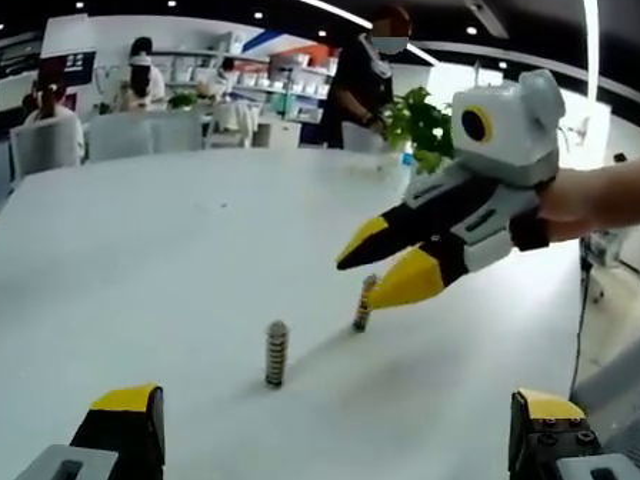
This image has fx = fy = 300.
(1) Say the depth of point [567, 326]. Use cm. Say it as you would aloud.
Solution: thirty-one centimetres
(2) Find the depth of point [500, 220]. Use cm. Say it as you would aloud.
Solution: sixteen centimetres
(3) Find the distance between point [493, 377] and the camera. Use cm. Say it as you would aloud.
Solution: twenty-three centimetres
